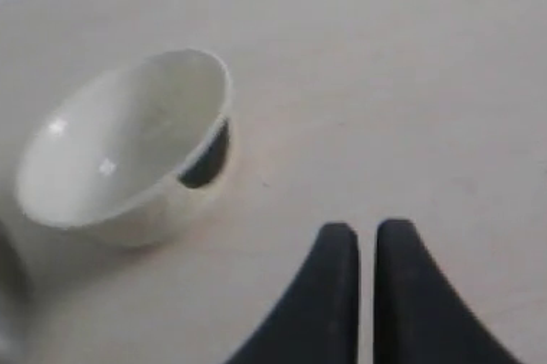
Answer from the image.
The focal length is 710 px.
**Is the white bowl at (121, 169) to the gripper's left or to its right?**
left

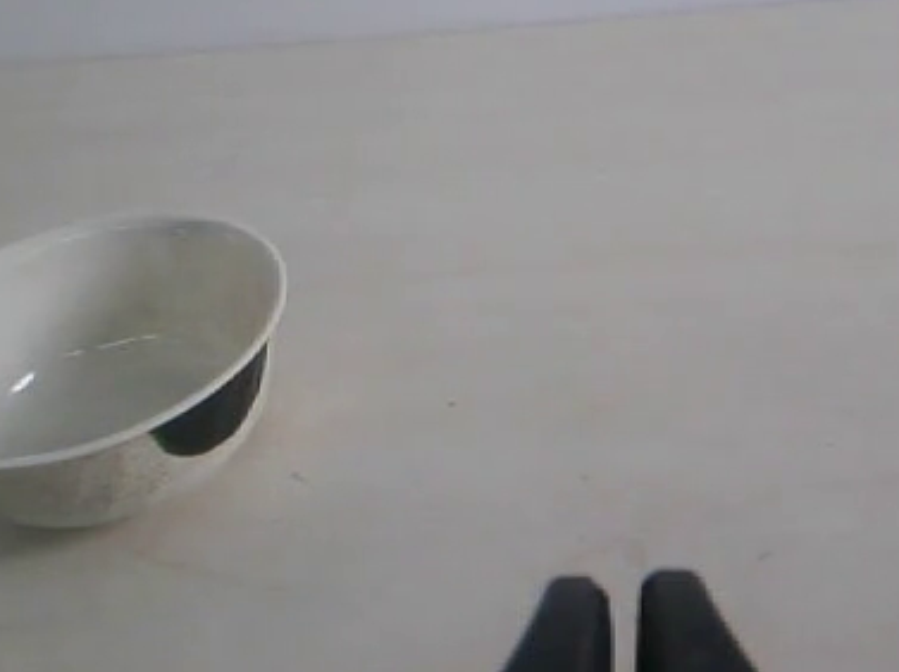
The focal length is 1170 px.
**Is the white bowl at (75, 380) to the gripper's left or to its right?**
left

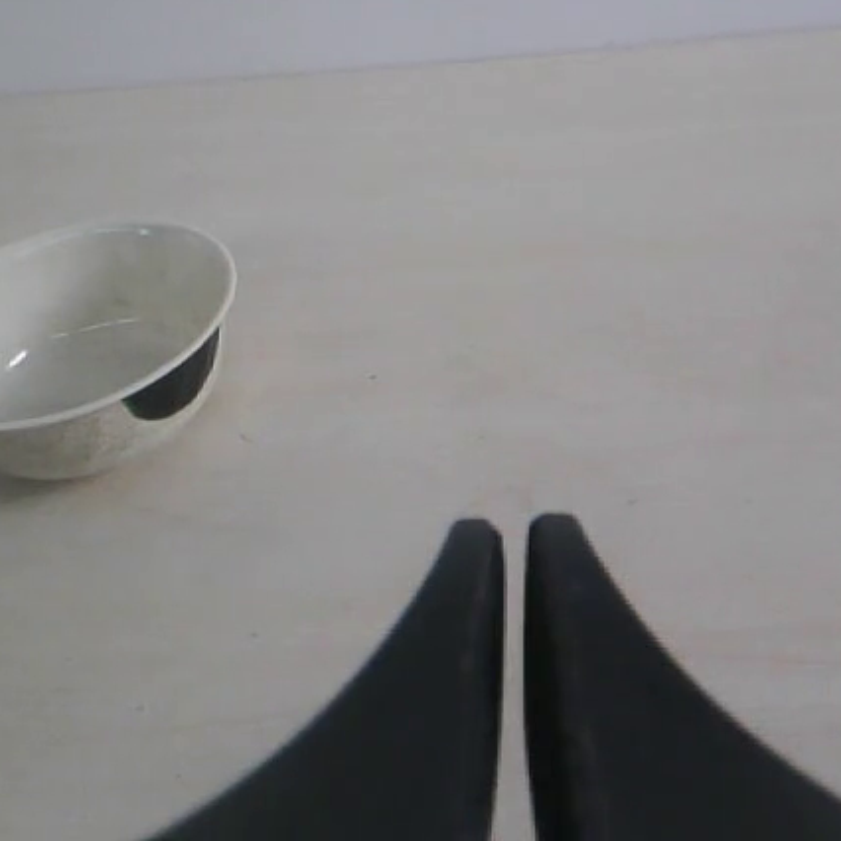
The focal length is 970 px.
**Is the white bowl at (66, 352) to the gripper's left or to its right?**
left

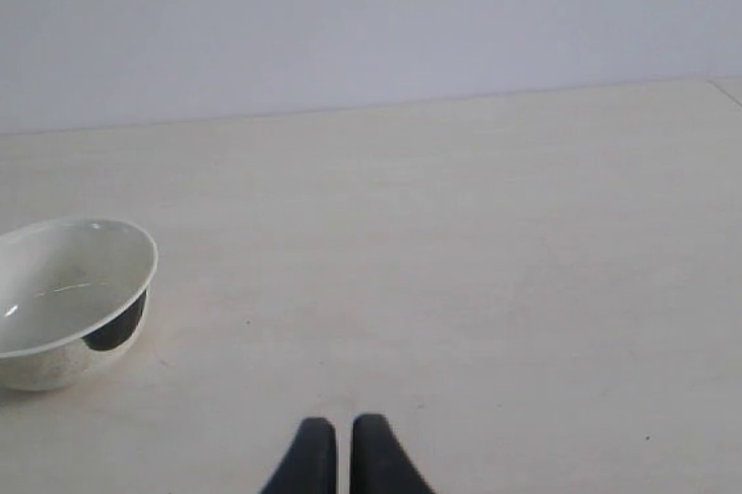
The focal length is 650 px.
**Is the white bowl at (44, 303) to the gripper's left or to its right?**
left

